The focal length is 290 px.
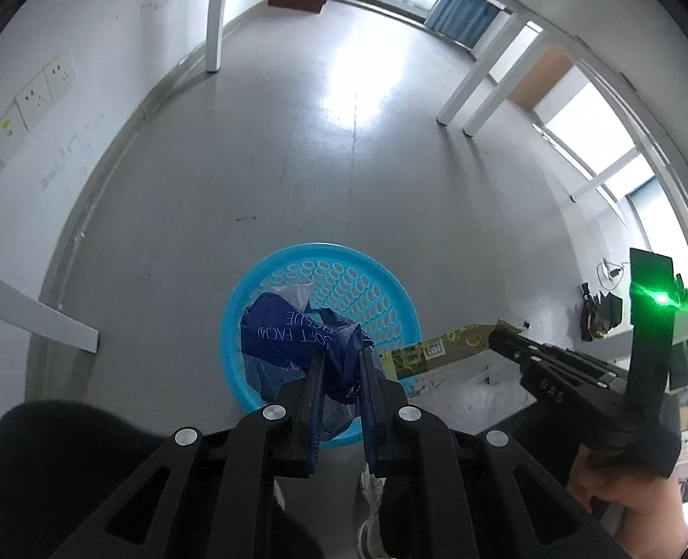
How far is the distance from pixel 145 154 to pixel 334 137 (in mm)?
587

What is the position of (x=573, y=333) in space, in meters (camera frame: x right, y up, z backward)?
(0.974, -0.215, -0.904)

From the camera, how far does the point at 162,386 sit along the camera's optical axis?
44.8 centimetres

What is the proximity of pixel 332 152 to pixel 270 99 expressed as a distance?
332mm

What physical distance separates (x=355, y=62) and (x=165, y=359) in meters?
1.458

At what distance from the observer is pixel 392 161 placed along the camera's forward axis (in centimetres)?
87.0

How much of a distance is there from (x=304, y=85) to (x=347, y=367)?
3.743 ft

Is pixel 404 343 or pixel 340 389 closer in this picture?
pixel 340 389

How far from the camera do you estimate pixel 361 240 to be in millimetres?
713

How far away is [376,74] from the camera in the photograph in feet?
3.687

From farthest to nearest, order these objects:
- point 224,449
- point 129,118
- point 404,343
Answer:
1. point 129,118
2. point 404,343
3. point 224,449

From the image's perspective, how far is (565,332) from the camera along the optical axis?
2.886ft

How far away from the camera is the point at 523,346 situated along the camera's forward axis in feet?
0.572

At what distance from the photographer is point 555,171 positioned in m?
1.479

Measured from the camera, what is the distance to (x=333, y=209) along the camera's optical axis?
724 millimetres

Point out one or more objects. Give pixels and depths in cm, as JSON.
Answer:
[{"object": "blue tissue wrapper", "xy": [291, 338], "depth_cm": 12.3}]

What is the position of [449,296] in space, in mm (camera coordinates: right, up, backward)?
(285, -45, -735)

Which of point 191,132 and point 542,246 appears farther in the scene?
point 542,246
